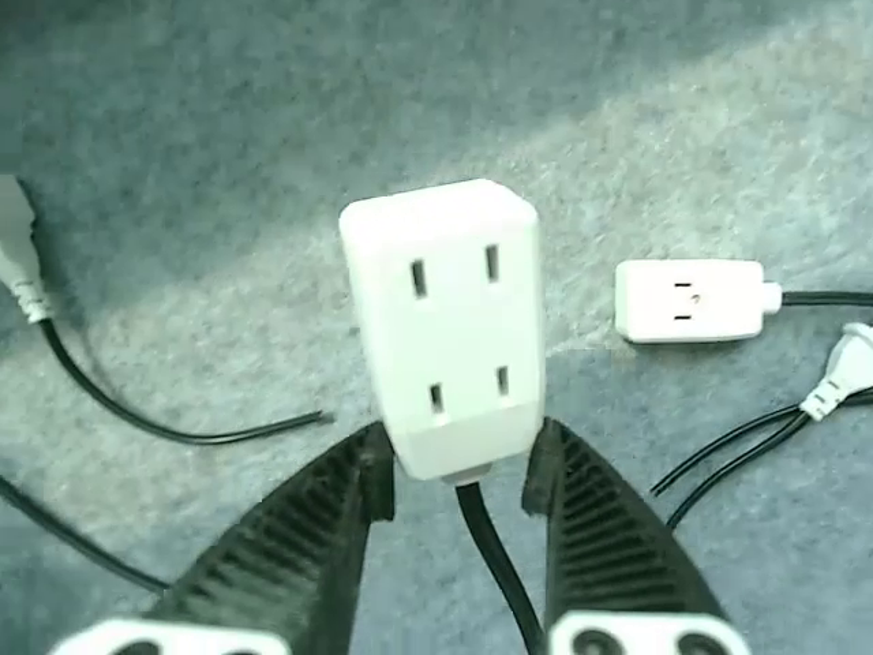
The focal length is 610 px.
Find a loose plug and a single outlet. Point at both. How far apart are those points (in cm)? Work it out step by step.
Loose plug: at (835, 373), depth ≈ 24.1 cm
Single outlet: at (689, 302), depth ≈ 22.5 cm
Difference in the image plane ≈ 6.8 cm
Depth difference = 24.1 − 22.5 = 1.6 cm
Total distance = √(difference in the image plane² + depth difference²) = √(6.8² + 1.6²) = 7.0 cm
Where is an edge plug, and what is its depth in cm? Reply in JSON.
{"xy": [11, 246], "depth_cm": 22.9}
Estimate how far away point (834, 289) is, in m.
0.238
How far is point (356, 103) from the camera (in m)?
0.237
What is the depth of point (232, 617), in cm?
8.0
